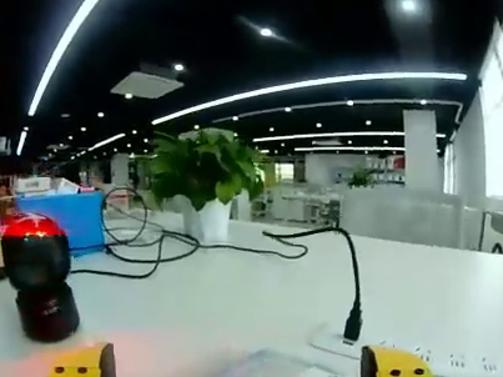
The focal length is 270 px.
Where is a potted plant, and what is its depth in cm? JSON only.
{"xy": [206, 167], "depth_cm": 64.9}
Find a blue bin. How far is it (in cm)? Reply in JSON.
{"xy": [76, 214], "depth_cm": 52.2}
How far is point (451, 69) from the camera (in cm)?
237.8
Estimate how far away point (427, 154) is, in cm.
407.6
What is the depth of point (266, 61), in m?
3.253
